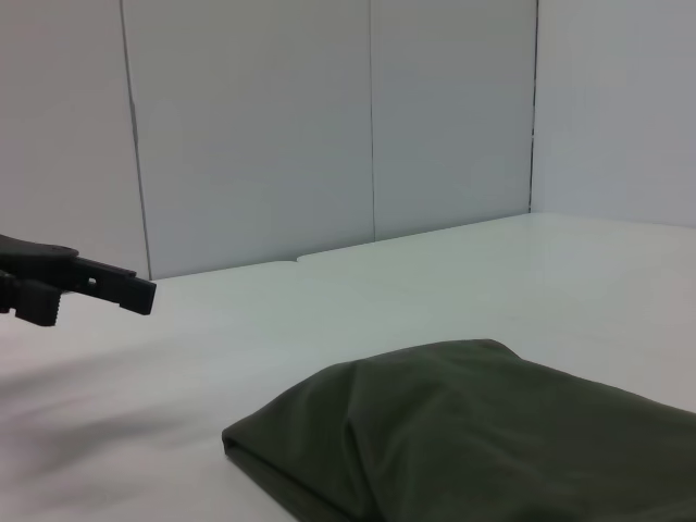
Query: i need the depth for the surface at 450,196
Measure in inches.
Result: 46.8
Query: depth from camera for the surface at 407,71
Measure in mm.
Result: 1077
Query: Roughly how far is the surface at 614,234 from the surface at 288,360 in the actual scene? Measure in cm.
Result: 71.0
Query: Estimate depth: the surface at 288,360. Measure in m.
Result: 0.558
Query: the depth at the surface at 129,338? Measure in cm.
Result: 63.2
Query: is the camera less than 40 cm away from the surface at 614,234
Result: No.
